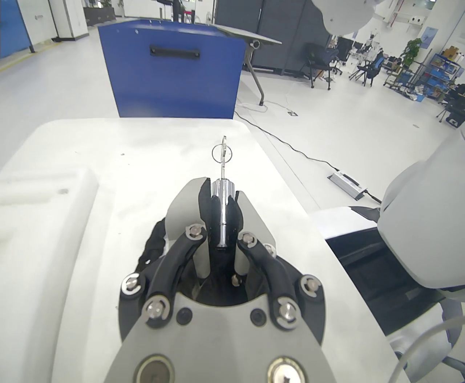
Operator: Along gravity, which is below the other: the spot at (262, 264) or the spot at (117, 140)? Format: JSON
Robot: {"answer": "spot at (117, 140)"}
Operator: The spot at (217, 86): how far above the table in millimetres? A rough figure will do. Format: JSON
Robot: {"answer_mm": 86}
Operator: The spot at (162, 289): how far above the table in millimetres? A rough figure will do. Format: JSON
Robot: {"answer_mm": 177}
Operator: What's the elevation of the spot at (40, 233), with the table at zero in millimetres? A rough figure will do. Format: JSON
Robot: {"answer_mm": 33}
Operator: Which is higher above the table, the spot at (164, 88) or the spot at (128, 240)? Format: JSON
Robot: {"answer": "spot at (164, 88)"}
